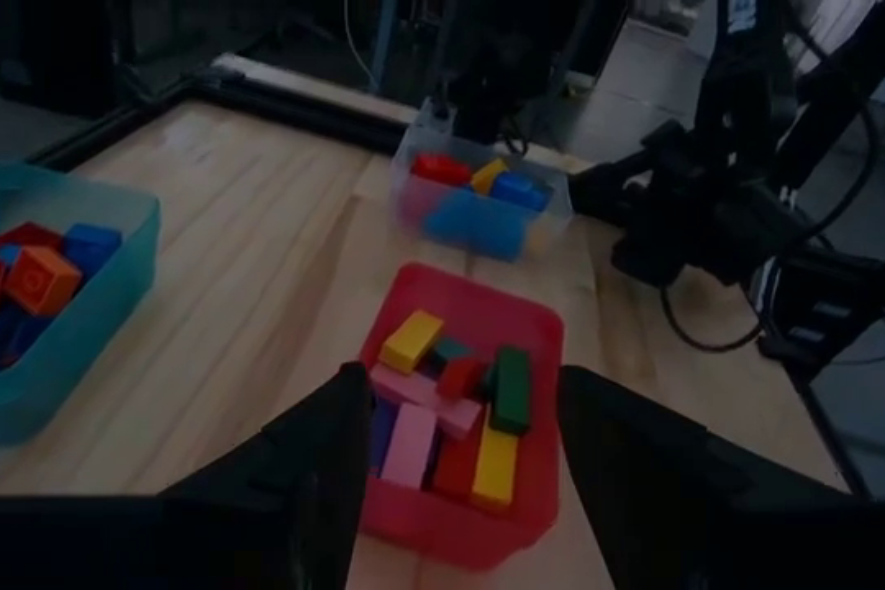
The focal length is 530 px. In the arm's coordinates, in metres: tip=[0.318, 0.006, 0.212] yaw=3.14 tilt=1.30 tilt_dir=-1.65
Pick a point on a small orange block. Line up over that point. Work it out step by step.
Small orange block: pixel (45, 277)
Going straight down, the gripper lands: below the picture
Gap right in the picture ~ -0.213 m
Gap up in the picture ~ 0.198 m
Picture right, in the arm's axes = (cos(yaw), sin(yaw)) = (cos(3.14), sin(3.14)) = (-1.000, 0.002)
Picture up, in the arm's axes = (-sin(yaw), cos(yaw)) = (-0.002, -1.000)
Move = gap right * picture right + gap up * picture up = -0.213 * (-1.000, 0.002) + 0.198 * (-0.002, -1.000) = (0.213, -0.198) m
New position = tip + move = (0.318, 0.006) + (0.213, -0.198) = (0.531, -0.192) m
Distance to move = sqrt(0.213**2 + (-0.198)**2) = 0.291 m
Lined up before moving (within 0.02 m)? 0.291 >= 0.02, so no
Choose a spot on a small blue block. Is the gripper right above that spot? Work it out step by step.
Small blue block: pixel (9, 251)
Going straight down, the gripper lands: below the picture
Gap right in the picture ~ -0.252 m
Gap up in the picture ~ 0.226 m
Picture right, in the arm's axes = (cos(yaw), sin(yaw)) = (cos(3.14), sin(3.14)) = (-1.000, 0.002)
Picture up, in the arm's axes = (-sin(yaw), cos(yaw)) = (-0.002, -1.000)
Move = gap right * picture right + gap up * picture up = -0.252 * (-1.000, 0.002) + 0.226 * (-0.002, -1.000) = (0.252, -0.227) m
New position = tip + move = (0.318, 0.006) + (0.252, -0.227) = (0.570, -0.221) m
Distance to move = sqrt(0.252**2 + (-0.227)**2) = 0.339 m
Lined up (within 0.02 m)? 0.339 >= 0.02, so no
